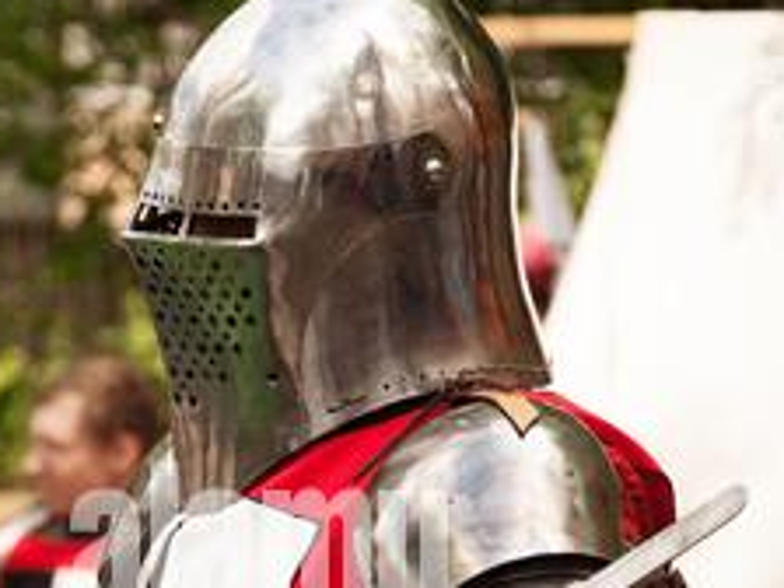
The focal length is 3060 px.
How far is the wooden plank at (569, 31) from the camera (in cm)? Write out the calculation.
Opposite edges: (486, 30), (634, 30)
Real span ≈ 35.8 cm
Span in pixels = 634 - 486 = 148 px
Distance from the camera = focal length × real span / span in pixels = 3060 × 35.8 / 148 = 740.2 cm
